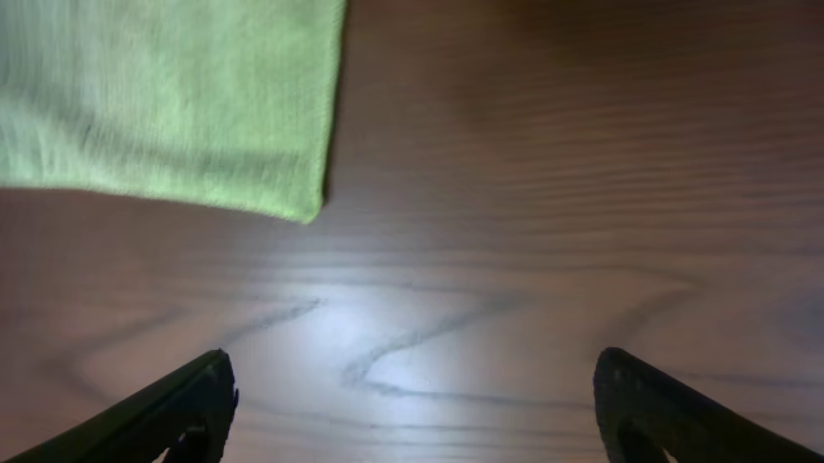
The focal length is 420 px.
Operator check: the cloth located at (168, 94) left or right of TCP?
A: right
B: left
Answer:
B: left
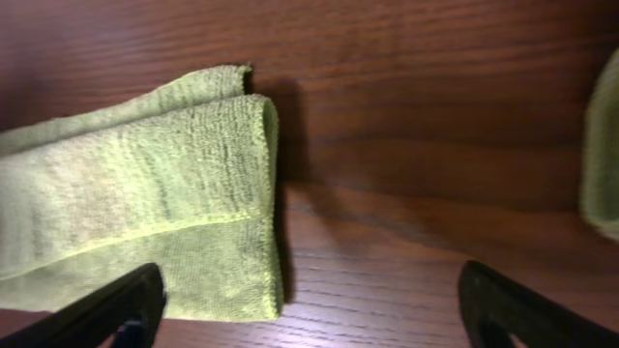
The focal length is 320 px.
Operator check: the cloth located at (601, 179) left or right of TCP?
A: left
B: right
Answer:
B: right
